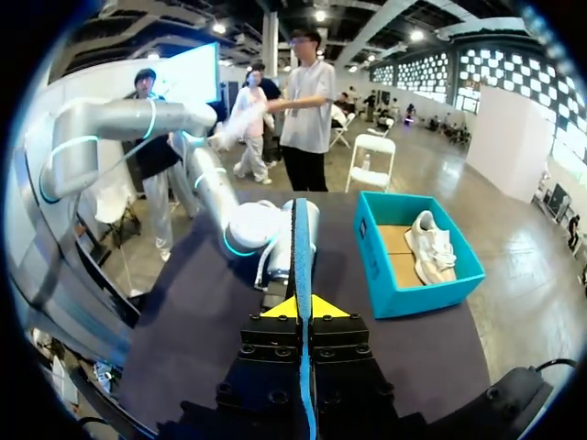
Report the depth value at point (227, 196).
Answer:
461 mm
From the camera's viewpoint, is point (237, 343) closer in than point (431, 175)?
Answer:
yep
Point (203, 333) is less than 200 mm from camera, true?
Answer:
nope
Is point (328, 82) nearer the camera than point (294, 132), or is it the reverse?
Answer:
point (328, 82)
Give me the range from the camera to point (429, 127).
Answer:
5235 mm
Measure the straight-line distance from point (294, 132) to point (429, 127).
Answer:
6590 mm
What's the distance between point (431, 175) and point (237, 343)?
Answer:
3976 mm
